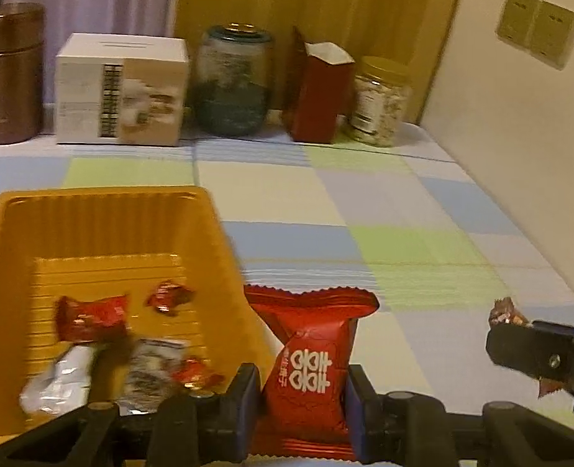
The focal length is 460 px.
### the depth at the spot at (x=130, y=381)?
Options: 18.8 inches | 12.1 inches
12.1 inches

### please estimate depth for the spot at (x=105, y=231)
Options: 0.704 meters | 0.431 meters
0.431 meters

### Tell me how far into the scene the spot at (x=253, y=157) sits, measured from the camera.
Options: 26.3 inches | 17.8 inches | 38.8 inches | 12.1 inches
26.3 inches

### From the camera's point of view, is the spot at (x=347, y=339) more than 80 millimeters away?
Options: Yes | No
Yes

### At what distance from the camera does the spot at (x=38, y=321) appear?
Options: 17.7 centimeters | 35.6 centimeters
35.6 centimeters

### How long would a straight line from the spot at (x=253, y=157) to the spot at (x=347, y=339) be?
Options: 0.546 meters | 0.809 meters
0.546 meters

